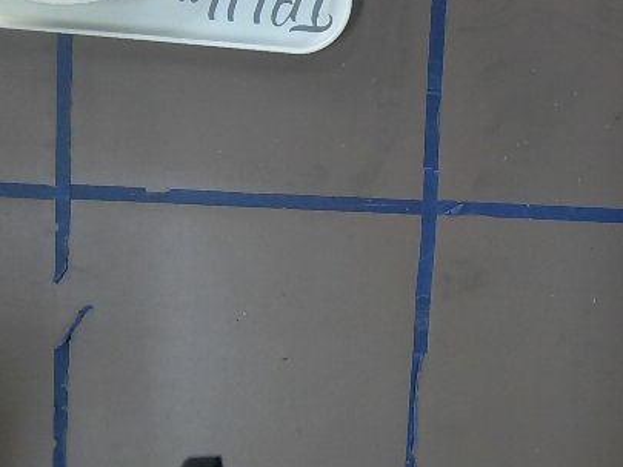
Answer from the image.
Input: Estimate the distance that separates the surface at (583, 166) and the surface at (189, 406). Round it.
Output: approximately 32 centimeters
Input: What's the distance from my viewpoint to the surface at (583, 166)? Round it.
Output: approximately 47 centimeters
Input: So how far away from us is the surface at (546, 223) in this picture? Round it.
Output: approximately 47 centimeters
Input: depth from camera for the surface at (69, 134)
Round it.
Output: approximately 49 centimeters
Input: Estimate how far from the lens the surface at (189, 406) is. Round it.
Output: approximately 51 centimeters
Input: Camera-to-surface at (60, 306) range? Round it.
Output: approximately 50 centimeters
